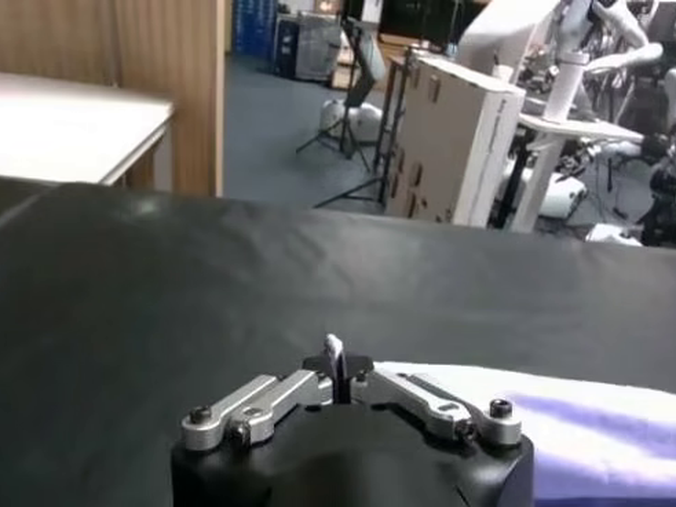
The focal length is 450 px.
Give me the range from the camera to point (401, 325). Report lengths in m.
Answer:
0.41 m.
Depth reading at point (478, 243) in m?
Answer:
0.58 m.
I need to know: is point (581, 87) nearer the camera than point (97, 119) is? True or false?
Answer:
False.
